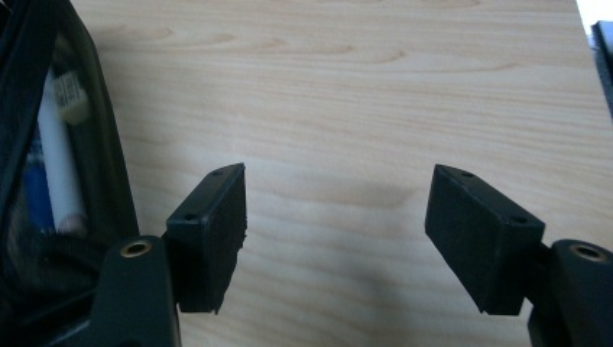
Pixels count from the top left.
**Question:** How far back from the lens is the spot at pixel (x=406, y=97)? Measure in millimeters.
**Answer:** 180 millimeters

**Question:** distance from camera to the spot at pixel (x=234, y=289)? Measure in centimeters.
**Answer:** 13 centimeters

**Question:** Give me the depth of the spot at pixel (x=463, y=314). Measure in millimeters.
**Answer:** 121 millimeters

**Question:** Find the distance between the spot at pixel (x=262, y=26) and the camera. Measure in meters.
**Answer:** 0.23 meters

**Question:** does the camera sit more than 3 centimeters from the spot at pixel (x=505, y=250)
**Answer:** yes

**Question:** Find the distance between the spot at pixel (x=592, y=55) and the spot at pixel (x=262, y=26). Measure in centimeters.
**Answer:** 21 centimeters

